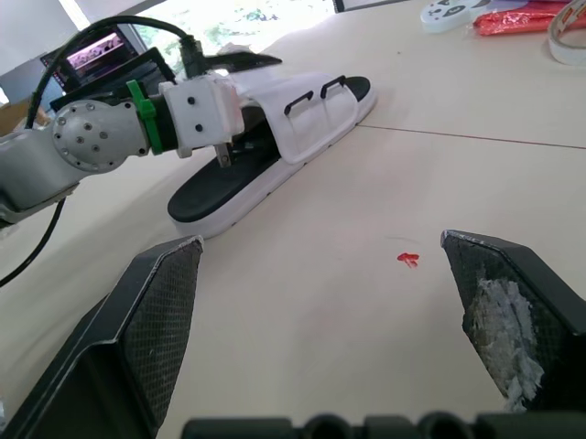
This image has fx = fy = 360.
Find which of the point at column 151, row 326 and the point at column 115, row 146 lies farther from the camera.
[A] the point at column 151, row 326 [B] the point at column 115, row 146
[B]
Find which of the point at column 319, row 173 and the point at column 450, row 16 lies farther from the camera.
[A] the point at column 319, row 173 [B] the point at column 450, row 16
[B]
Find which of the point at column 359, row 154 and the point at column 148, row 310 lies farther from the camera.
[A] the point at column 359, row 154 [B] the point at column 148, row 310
[A]
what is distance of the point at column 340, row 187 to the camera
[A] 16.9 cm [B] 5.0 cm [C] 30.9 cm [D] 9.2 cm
[C]
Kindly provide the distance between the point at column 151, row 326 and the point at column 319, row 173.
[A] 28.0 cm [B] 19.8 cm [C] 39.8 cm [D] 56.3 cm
[A]
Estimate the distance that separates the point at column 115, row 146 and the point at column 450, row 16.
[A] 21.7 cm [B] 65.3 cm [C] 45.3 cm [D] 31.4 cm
[C]
